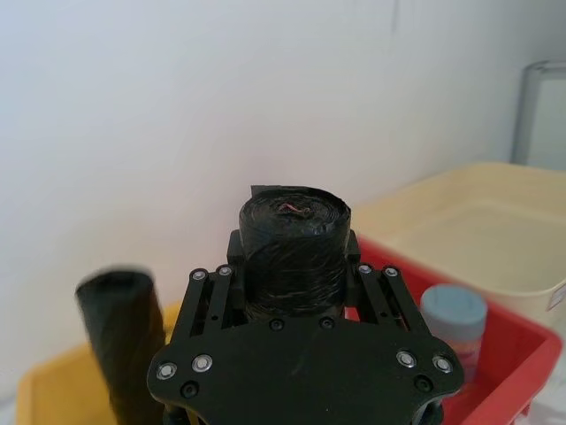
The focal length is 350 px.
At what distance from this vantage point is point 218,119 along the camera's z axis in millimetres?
396

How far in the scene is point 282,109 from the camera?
0.45 metres

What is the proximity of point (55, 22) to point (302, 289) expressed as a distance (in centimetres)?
30.3

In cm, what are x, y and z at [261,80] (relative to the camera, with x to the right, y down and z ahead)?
(-2.5, -16.1, 41.7)

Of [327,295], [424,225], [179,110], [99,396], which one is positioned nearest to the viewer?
[327,295]

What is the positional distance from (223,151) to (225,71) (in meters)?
0.09

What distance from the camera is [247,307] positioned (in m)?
0.15

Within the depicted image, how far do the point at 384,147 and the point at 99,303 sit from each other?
19.71 inches

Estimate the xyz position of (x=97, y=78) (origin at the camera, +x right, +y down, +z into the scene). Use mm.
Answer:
(-167, -122, 311)

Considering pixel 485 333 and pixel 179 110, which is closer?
pixel 485 333

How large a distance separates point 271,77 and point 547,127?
70.9 centimetres

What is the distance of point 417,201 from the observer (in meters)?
0.60

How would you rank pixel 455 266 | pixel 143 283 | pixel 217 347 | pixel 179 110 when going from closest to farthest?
pixel 217 347 < pixel 143 283 < pixel 179 110 < pixel 455 266

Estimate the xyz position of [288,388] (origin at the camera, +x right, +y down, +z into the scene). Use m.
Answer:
(0.002, 0.045, 0.090)

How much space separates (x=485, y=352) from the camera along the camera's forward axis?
0.31 metres

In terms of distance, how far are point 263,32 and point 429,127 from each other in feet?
1.24

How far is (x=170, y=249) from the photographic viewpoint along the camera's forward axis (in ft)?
1.29

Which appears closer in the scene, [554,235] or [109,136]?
[109,136]

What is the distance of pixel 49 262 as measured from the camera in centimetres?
32.1

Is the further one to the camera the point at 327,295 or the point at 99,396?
the point at 99,396

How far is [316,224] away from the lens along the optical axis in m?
0.14

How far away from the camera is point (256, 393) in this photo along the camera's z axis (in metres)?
0.09

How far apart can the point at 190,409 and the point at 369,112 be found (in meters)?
0.53
